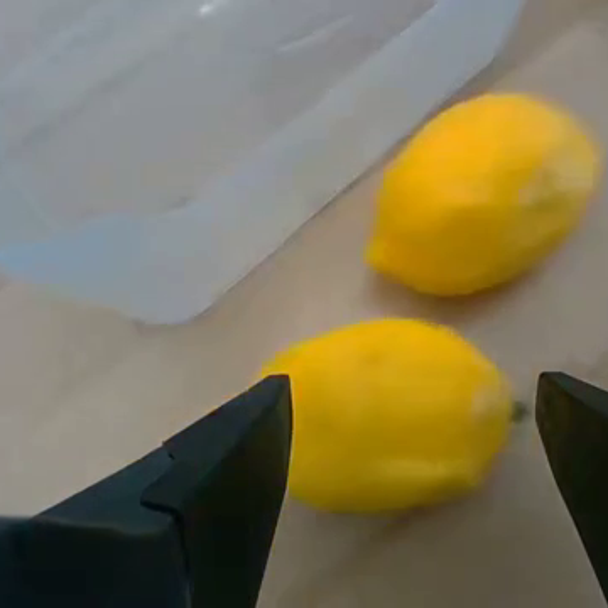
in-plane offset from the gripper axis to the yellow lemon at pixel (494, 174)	right 0.9 in, up 1.6 in
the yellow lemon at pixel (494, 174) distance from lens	5.5 in
